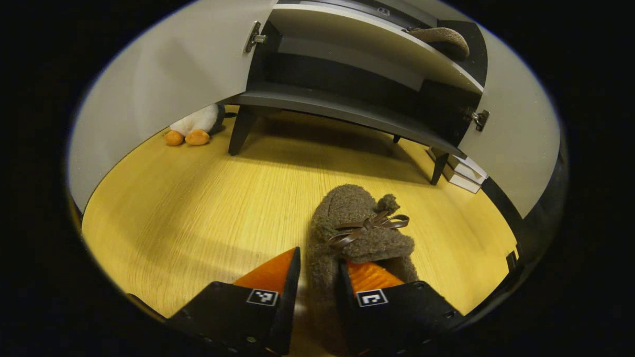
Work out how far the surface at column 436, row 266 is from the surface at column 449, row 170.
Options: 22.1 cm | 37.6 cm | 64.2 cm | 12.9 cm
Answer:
37.6 cm
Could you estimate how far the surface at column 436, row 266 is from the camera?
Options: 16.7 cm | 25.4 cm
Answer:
16.7 cm
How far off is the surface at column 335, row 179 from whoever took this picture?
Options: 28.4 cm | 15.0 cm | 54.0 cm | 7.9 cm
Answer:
28.4 cm
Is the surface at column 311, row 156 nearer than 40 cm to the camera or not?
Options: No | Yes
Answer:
Yes
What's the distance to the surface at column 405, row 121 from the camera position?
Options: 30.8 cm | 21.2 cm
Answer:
30.8 cm
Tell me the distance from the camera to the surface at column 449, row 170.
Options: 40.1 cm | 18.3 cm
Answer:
40.1 cm
